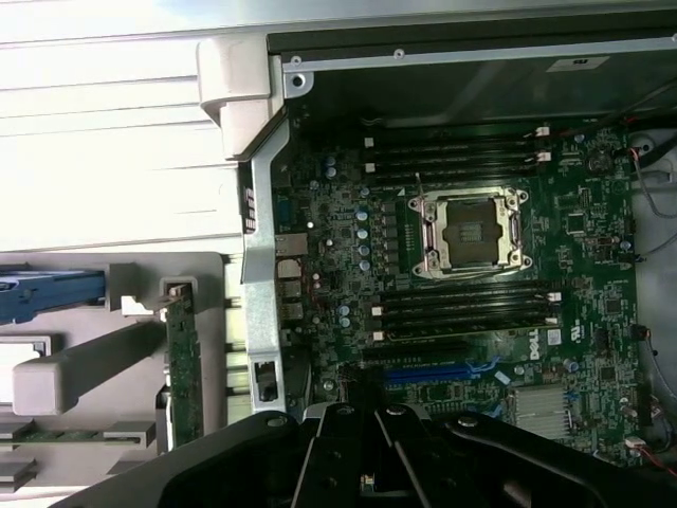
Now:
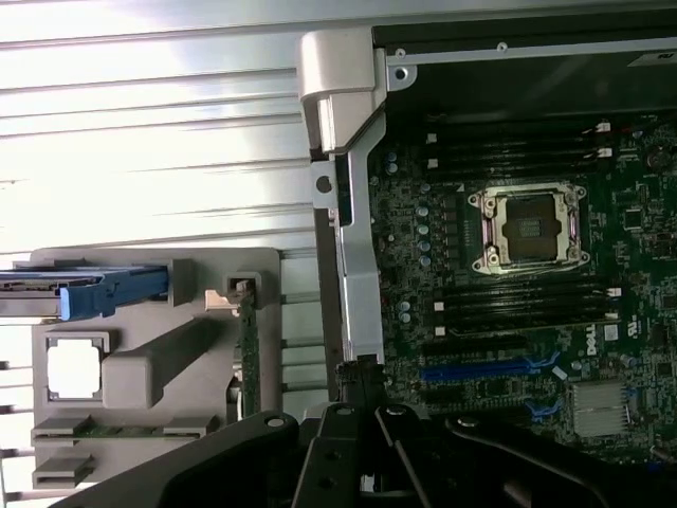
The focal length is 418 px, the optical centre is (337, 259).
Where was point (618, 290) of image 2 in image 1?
[557, 295]
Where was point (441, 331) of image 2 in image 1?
[379, 336]
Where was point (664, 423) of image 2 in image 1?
[608, 428]
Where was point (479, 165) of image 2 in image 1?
[419, 169]
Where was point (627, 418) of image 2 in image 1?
[569, 423]
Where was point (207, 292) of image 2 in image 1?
[123, 298]
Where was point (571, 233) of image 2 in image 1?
[513, 237]
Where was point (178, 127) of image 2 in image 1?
[122, 132]
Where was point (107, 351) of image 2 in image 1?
[48, 355]
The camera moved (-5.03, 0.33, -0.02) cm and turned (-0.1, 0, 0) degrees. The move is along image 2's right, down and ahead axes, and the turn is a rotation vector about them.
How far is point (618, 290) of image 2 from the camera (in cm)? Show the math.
Same point in image 1: (557, 295)
Lens distortion: small
With the camera's turn undone = (557, 295) rotated by (0.1, 0, 0) degrees = (557, 294)
Shift in x = 557 - 618 = -61 px
Pixels from centre = 557 - 337 = 220 px
Depth = (focal length * move right - pixels from centre * move ahead) / shift = (418 * (-5.03) - 220 * (-0.02)) / (-61) = (-2102.54 - (-4.4)) / (-61) = -2098.14 / (-61) = 34.4 cm
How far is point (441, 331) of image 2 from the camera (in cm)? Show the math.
Same point in image 1: (379, 336)
Lens distortion: small
With the camera's turn undone = (379, 336) rotated by (0.1, 0, 0) degrees = (379, 335)
Shift in x = 379 - 441 = -62 px
Pixels from centre = 379 - 337 = 42 px
Depth = (focal length * move right - pixels from centre * move ahead) / shift = (418 * (-5.03) - 42 * (-0.02)) / (-62) = (-2102.54 - (-0.84)) / (-62) = -2101.7 / (-62) = 33.9 cm
